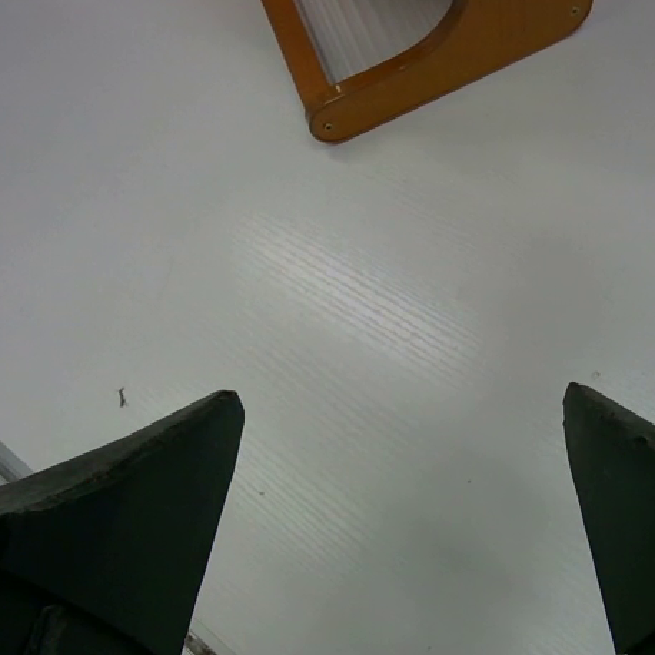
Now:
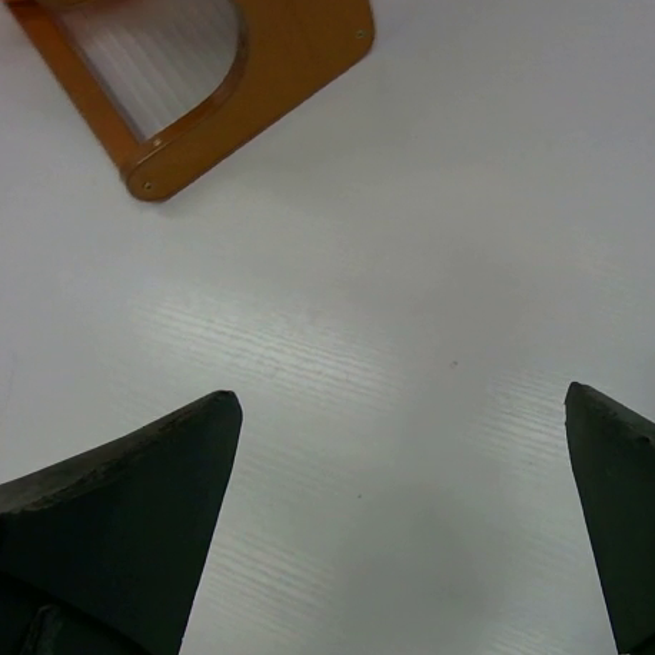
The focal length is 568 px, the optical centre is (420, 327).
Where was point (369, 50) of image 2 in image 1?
[577, 29]
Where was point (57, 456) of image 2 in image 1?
[191, 365]
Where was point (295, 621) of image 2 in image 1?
[375, 585]
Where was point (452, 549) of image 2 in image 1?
[550, 564]
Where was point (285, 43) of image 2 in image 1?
[500, 6]
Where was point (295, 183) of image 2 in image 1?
[471, 152]
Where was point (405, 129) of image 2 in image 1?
[598, 118]
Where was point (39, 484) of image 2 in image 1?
on the gripper
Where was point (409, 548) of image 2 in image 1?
[505, 549]
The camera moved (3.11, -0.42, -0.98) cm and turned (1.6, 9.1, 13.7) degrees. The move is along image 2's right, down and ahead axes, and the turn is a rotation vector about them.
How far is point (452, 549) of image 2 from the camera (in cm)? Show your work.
Match in image 1: (550, 564)
Lens distortion: small
With the camera's turn undone = (550, 564) rotated by (-1.6, -9.1, -13.7) degrees = (512, 549)
Parallax in x = 512 - 452 = 60 px
Pixels from centre = 512 - 420 = 92 px
Depth = (focal length * move right - pixels from centre * move ahead) / parallax = (568 * 3.11 - 92 * (-0.98)) / 60 = (1766.48 - (-90.16)) / 60 = 1856.64 / 60 = 30.9 cm
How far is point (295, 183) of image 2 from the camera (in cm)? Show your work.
Match in image 1: (471, 152)
Lens distortion: small
With the camera's turn undone = (471, 152) rotated by (-1.6, -9.1, -13.7) degrees = (341, 172)
Parallax in x = 341 - 295 = 46 px
Pixels from centre = 341 - 420 = -79 px
Depth = (focal length * move right - pixels from centre * move ahead) / parallax = (568 * 3.11 - (-79) * (-0.98)) / 46 = (1766.48 - 77.42) / 46 = 1689.06 / 46 = 36.7 cm
